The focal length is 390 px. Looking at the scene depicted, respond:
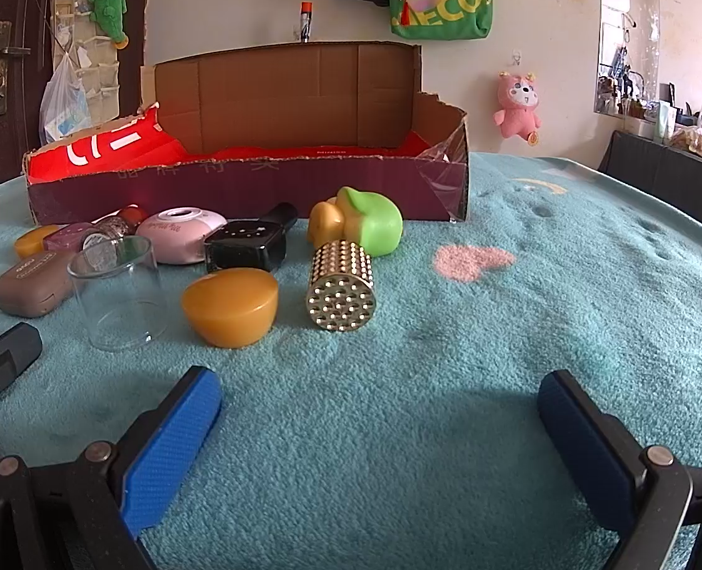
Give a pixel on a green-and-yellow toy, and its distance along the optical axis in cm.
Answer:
(363,221), 18.1 cm

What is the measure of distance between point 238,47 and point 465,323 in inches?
55.39

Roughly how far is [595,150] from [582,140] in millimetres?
72

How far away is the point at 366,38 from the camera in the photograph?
109.7 centimetres

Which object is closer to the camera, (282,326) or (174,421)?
(174,421)

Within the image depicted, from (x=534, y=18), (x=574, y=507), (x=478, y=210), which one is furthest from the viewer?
(x=534, y=18)

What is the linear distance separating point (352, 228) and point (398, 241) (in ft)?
0.093

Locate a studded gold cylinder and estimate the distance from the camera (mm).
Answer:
[342,285], 135 mm

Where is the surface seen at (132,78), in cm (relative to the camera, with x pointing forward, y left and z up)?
(113.5, 85.7, 76.6)

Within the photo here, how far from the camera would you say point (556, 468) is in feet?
0.270

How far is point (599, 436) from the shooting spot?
0.067 m

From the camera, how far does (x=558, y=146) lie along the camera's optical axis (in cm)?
119.1

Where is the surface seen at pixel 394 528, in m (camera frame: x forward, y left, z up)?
(0.074, -0.009, -0.055)

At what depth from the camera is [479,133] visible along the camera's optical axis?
1214mm

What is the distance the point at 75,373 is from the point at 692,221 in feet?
1.436

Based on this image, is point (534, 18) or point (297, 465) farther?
point (534, 18)

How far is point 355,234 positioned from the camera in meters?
0.181

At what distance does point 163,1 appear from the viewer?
105.8 cm

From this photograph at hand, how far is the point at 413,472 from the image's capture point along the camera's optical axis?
8.7 cm
